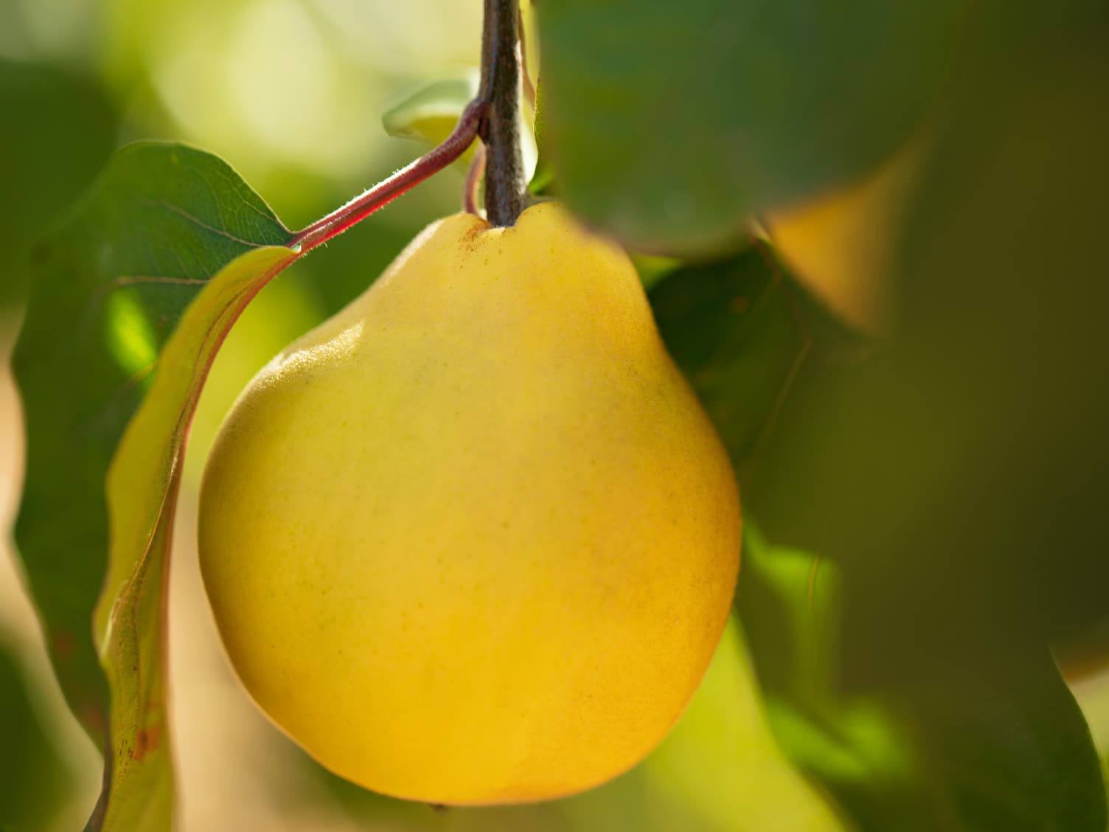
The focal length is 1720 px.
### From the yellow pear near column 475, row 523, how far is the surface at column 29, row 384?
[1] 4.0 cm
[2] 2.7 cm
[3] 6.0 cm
[3] 6.0 cm

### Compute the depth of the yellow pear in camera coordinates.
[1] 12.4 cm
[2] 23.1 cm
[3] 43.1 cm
[2] 23.1 cm

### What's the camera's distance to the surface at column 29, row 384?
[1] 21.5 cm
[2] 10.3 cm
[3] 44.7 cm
[1] 21.5 cm

